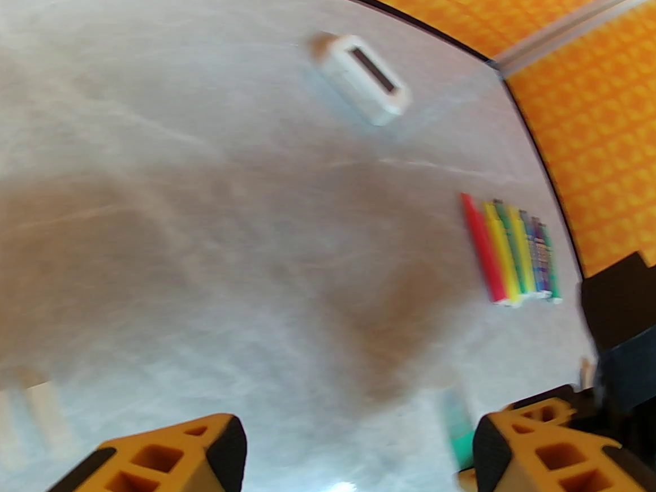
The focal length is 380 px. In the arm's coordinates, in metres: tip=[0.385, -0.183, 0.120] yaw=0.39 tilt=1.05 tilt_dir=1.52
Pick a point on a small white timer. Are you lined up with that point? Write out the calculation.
Small white timer: pixel (348, 62)
Spot straight below the gripper: (203, 404)
Offset right in the image ~ 0.072 m
Offset up in the image ~ 0.267 m
Image right, in the arm's axes = (cos(yaw), sin(yaw)) = (cos(0.39), sin(0.39)) = (0.925, 0.380)
Image up, in the arm's axes = (-sin(yaw), cos(yaw)) = (-0.380, 0.925)
Move = offset right * image right + offset up * image up = 0.072 * (0.925, 0.380) + 0.267 * (-0.380, 0.925) = (-0.035, 0.274) m
Goal = tip + move = (0.385, -0.183) + (-0.035, 0.274) = (0.350, 0.091) m
Length of the move = sqrt((-0.035)**2 + 0.274**2) = 0.276 m
Lined up (within 0.02 m)? 0.276 >= 0.02, so no
